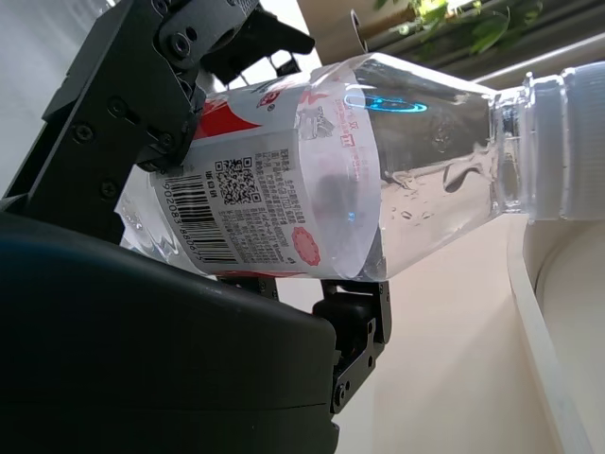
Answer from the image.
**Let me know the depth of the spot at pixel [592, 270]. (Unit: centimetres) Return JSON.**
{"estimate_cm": 79.6}

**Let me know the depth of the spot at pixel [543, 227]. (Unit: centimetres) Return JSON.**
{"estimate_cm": 82.0}

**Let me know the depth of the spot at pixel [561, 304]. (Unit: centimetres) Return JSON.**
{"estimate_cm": 77.8}

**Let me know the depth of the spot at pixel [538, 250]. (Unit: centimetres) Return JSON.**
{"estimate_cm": 83.1}

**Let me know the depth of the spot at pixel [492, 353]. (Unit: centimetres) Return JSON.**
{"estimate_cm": 77.0}

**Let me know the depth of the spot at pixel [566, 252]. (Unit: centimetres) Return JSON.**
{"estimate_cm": 85.4}

